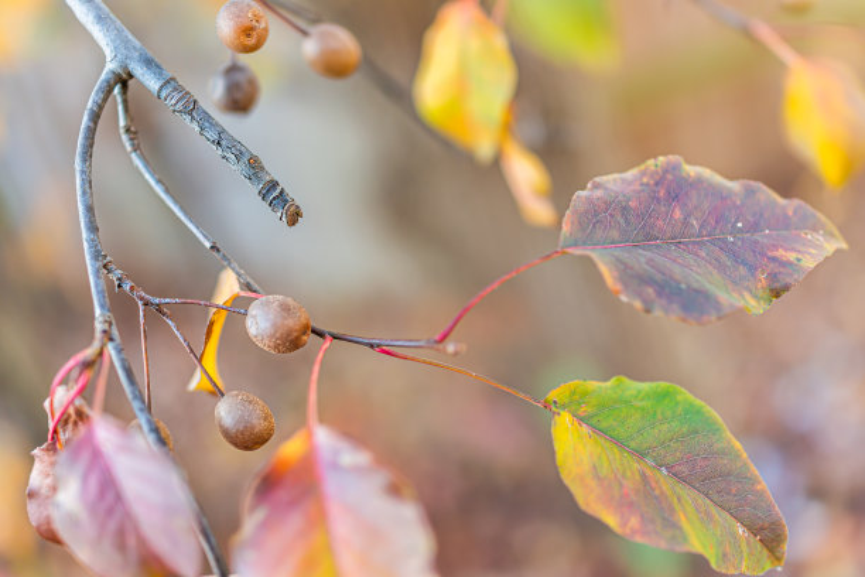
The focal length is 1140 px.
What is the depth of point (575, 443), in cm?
21.6
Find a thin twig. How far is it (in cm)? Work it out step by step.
Position in the image: (163, 190)
Edge pixels: (115, 89), (256, 292)
Apparent size = √((256 − 115)² + (292 − 89)²) = 247 px
Actual size ≈ 4.9 cm
Depth = focal length × actual size ÷ apparent size = 1140 × 4.9 ÷ 247 = 22.6 cm
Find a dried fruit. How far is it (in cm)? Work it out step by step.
Position in the image: (277, 324)
Edge pixels: (246, 314), (308, 334)
Apparent size = √((308 − 246)² + (334 − 314)²) = 65 px
Actual size ≈ 1.2 cm
Depth = focal length × actual size ÷ apparent size = 1140 × 1.2 ÷ 65 = 21.0 cm
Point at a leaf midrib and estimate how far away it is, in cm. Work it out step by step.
Position in the image: (687, 241)
Edge pixels: (563, 249), (823, 232)
Apparent size = √((823 − 563)² + (249 − 232)²) = 261 px
Actual size ≈ 4.9 cm
Depth = focal length × actual size ÷ apparent size = 1140 × 4.9 ÷ 261 = 21.4 cm
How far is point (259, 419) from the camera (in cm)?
21.3
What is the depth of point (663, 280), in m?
0.204
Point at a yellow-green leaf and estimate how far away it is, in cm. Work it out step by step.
Position in the image: (665, 473)
Edge pixels: (551, 393), (783, 555)
Apparent size = √((783 − 551)² + (555 − 393)²) = 283 px
Actual size ≈ 5.2 cm
Depth = focal length × actual size ÷ apparent size = 1140 × 5.2 ÷ 283 = 20.9 cm
